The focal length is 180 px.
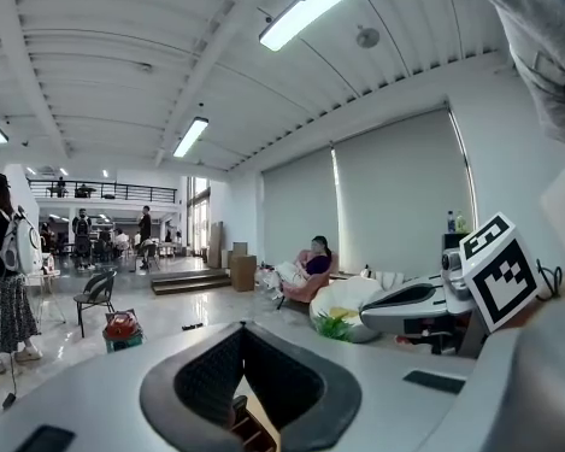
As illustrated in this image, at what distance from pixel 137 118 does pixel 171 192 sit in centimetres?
318.6

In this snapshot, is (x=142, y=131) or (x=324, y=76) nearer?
(x=324, y=76)

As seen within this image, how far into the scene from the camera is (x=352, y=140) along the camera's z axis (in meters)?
2.687

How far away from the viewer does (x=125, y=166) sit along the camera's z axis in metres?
2.784

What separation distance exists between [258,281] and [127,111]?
3.695 m

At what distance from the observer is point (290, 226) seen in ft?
11.391

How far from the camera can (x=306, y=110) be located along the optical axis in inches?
99.17

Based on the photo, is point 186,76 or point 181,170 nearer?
point 186,76

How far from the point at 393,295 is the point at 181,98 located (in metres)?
2.630

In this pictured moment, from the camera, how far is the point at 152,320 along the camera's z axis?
5.799ft

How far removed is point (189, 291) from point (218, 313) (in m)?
1.301

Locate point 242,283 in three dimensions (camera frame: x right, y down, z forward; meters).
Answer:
(-0.780, 1.182, 3.514)

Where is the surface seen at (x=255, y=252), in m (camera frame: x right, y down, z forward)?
(-0.561, 0.575, 3.868)

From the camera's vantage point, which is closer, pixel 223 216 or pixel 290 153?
pixel 290 153

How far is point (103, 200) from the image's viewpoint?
3975 mm

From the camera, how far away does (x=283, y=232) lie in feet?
11.776

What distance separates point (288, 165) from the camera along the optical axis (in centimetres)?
353.7
